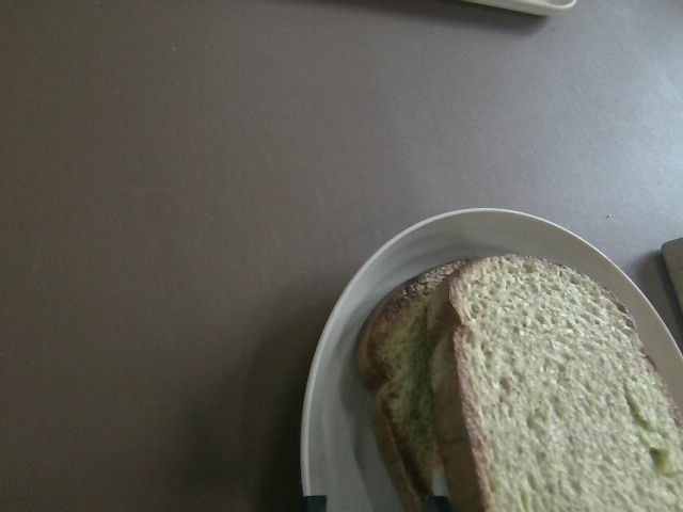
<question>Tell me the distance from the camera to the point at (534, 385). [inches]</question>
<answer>6.9 inches or so.</answer>
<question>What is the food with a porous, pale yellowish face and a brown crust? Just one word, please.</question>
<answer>Bread</answer>
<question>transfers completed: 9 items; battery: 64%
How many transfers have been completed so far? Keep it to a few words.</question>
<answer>9 items</answer>
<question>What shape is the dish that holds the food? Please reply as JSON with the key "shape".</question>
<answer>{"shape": "round"}</answer>
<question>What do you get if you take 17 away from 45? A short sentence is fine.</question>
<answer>Taking 17 away from 45 leaves 28.</answer>
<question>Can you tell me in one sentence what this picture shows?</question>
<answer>Slices of bread with browned crusts sit on a pale round plate on a plain greyish-brown surface.</answer>
